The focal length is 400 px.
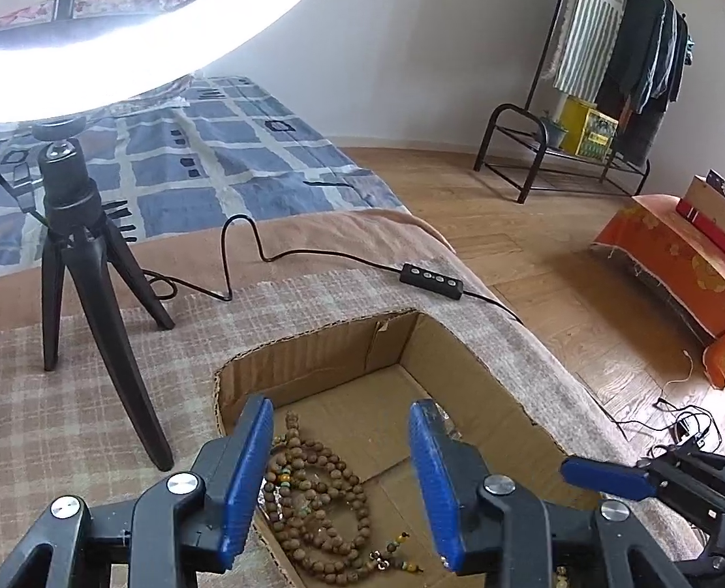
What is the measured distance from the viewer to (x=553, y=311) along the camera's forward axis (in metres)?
1.074

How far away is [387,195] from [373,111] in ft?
4.039

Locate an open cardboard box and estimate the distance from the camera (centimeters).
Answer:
(474, 361), 27.3 centimeters

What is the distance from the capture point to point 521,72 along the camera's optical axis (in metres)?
1.839

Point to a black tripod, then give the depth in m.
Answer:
(76, 260), 0.170 m

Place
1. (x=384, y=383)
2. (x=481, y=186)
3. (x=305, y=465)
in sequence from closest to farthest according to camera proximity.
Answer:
(x=305, y=465)
(x=384, y=383)
(x=481, y=186)

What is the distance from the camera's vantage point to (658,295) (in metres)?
1.303

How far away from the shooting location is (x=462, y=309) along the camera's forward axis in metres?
0.418

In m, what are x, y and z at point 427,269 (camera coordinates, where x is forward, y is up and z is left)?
(0.463, 0.029, -0.076)

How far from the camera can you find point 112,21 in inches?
4.34

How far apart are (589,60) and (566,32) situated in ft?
0.839

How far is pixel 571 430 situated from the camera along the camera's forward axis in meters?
0.315

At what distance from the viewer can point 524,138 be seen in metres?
1.654

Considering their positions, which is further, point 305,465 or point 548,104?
point 548,104

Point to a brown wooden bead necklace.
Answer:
(331, 508)

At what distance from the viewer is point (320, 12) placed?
4.118 feet

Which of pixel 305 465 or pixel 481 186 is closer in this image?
pixel 305 465

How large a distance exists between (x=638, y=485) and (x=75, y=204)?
1.036 ft

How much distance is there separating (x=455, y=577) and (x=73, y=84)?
0.327 metres

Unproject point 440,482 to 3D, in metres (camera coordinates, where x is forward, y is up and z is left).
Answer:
(0.082, -0.042, -0.018)
